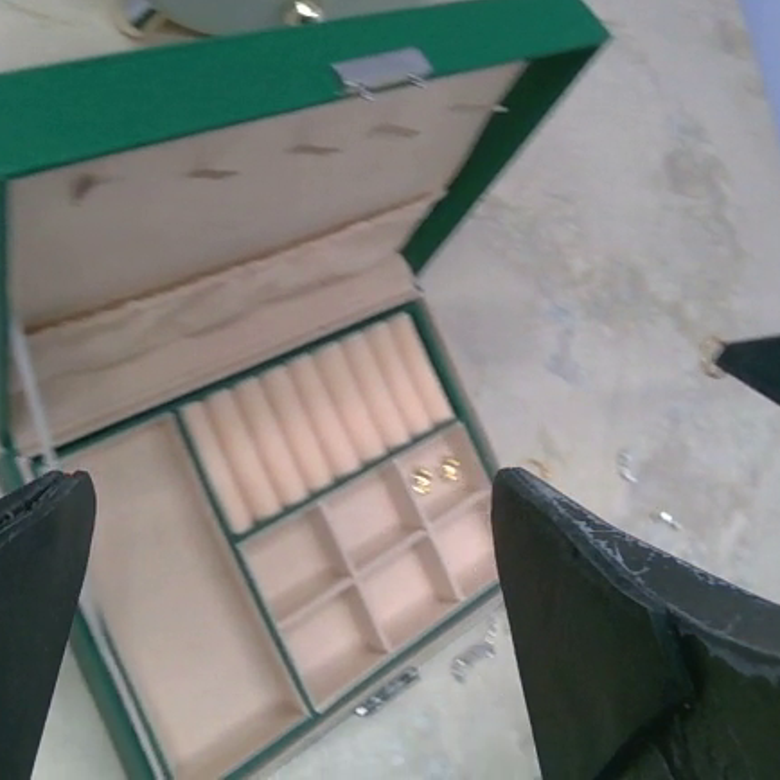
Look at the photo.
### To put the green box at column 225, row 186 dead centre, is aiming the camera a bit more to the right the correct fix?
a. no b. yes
a

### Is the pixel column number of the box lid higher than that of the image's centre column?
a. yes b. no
b

